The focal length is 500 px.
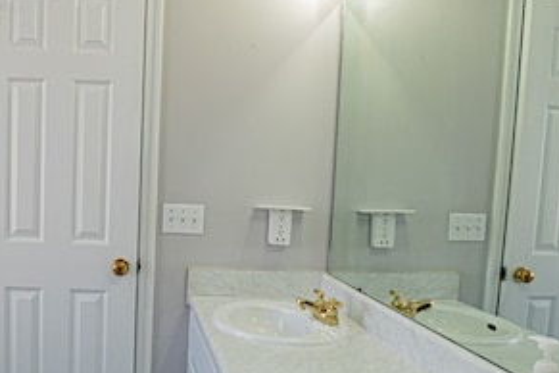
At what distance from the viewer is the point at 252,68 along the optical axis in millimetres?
2030

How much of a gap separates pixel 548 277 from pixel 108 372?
153cm

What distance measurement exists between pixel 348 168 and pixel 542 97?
89 centimetres

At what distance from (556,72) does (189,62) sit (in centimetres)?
122

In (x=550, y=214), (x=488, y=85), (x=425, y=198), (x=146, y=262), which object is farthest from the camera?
(x=146, y=262)

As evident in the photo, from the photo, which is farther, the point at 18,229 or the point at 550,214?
the point at 18,229

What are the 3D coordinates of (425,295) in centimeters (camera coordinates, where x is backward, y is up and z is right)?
(-154, -32, 40)

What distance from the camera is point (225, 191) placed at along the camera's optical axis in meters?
2.00

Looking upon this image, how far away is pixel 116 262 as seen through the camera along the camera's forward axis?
73.6 inches

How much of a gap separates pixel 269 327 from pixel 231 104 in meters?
0.87

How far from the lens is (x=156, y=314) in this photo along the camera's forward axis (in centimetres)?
193

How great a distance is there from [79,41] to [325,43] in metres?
0.96

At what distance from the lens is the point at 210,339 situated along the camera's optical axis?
4.85 ft

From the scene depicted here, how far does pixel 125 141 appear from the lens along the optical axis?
6.18 feet

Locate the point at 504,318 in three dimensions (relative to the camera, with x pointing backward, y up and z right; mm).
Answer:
(-1236, -308, 491)

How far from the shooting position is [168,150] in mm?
1938

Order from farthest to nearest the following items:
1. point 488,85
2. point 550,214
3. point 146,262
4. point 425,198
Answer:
point 146,262
point 425,198
point 488,85
point 550,214

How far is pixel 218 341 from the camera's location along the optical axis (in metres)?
1.46

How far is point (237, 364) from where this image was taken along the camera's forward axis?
1283mm

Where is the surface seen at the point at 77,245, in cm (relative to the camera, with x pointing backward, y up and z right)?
(-184, -23, -80)

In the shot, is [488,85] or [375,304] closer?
[488,85]

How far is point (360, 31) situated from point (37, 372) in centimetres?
182

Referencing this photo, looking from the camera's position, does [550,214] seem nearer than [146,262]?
Yes
